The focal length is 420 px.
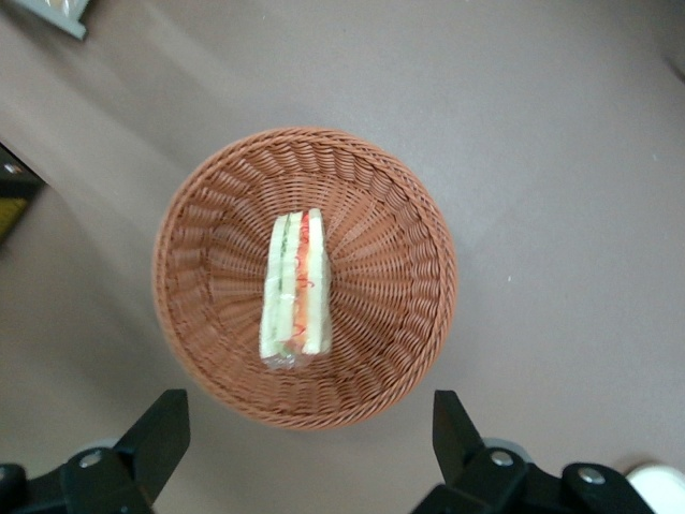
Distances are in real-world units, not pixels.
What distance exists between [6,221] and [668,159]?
688 mm

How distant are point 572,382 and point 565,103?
0.947 ft

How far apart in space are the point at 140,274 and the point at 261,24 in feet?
0.97

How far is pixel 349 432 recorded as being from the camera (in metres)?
0.47

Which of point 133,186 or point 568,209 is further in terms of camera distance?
point 133,186

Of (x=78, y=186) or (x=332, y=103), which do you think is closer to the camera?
(x=332, y=103)

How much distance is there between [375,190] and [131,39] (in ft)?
0.98

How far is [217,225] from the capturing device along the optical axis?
43.7 cm

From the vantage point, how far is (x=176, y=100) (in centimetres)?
43.9

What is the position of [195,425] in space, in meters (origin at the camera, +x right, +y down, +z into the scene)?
(-0.171, 0.197, 0.482)

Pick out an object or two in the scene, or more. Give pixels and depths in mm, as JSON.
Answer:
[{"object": "basket", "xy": [396, 279], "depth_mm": 428}]

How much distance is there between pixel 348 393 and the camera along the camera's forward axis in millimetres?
423

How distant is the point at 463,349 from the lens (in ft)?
1.46

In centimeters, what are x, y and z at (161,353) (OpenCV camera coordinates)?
(-20.7, 11.1, 47.5)

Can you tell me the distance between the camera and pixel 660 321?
42.5cm

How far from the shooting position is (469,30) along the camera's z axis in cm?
40.7

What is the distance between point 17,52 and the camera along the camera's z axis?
447 millimetres

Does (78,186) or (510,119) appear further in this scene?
(78,186)
